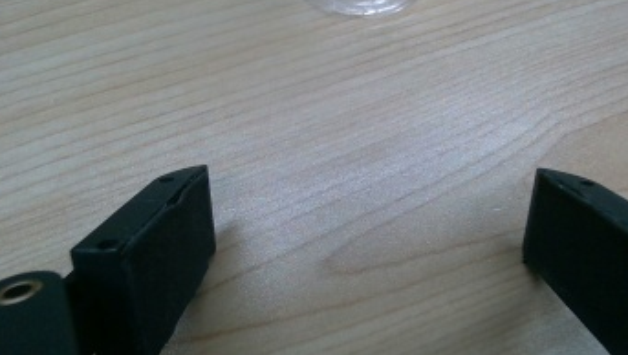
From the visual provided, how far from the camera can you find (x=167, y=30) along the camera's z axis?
0.140 metres

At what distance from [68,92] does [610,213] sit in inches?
5.81

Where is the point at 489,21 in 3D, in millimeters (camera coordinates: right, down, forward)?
(63, -56, 138)

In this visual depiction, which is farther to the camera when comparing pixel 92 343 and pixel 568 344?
pixel 568 344

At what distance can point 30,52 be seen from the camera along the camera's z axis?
138 mm

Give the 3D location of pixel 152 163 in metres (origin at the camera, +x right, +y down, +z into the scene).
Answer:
(-0.046, -0.004, 0.116)

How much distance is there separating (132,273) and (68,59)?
10.6 centimetres

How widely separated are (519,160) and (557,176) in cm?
3.4

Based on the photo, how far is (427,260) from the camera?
100 mm

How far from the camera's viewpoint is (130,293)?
63 mm

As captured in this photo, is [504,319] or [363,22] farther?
[363,22]

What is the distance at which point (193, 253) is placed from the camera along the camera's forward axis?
0.081 m

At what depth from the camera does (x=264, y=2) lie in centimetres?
14.6

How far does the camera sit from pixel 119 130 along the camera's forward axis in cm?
12.2

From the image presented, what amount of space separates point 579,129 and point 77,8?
0.580 feet

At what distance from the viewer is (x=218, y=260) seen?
0.337 feet

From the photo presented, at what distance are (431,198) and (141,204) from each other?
0.072 m

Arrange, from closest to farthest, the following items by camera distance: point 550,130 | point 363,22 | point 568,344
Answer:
point 568,344
point 550,130
point 363,22

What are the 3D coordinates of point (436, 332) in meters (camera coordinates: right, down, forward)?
(0.029, 0.036, 0.093)

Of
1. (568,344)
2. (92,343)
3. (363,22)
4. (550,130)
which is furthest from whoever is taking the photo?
(363,22)

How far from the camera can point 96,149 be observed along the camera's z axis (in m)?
0.119

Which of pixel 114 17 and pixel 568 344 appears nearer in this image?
pixel 568 344

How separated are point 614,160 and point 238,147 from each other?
110mm
